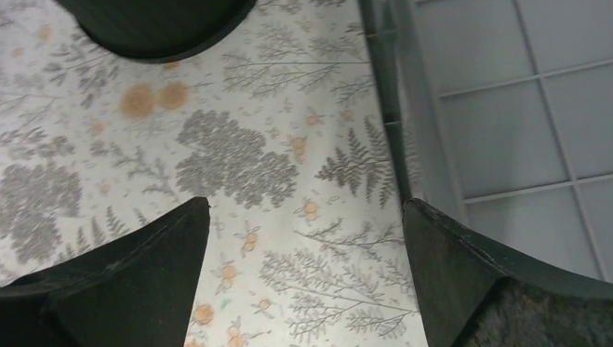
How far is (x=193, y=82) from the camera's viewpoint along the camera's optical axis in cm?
40.3

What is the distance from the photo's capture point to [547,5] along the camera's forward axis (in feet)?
0.61

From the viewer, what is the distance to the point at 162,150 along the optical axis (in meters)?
0.40

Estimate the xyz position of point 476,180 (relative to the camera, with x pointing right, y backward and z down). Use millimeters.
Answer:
(76, -179, 3)

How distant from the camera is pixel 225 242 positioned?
37.1 centimetres

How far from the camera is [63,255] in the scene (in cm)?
40.4

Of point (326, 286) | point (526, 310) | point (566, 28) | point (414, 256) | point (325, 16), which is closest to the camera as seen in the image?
point (526, 310)

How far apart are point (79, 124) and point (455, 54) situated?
390mm

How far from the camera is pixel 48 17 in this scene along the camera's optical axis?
455 mm

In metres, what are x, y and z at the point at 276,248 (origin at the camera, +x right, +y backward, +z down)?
(-0.027, -0.361, 0.067)

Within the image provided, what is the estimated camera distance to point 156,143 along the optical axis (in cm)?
40.1

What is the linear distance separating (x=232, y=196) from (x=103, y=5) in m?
0.20

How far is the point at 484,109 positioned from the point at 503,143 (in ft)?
0.06

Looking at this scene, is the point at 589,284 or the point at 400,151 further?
the point at 400,151

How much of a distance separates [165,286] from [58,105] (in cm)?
41.4

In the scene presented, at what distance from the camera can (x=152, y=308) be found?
99 millimetres

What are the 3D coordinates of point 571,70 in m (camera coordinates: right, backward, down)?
(0.120, -0.179, -0.047)

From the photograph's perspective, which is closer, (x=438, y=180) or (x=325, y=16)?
(x=438, y=180)

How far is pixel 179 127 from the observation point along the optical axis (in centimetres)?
39.8

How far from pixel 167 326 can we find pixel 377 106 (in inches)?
11.40

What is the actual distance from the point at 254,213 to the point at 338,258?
8.6 centimetres

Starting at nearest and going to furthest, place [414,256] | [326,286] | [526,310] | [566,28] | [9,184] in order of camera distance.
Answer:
[526,310]
[414,256]
[566,28]
[326,286]
[9,184]

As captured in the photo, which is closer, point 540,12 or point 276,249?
point 540,12
